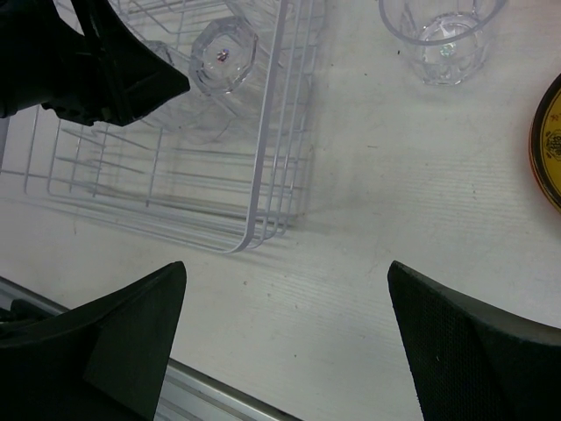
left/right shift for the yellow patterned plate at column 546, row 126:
right by 184 mm
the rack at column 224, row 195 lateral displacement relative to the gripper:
left by 71 mm
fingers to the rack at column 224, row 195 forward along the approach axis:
191 mm
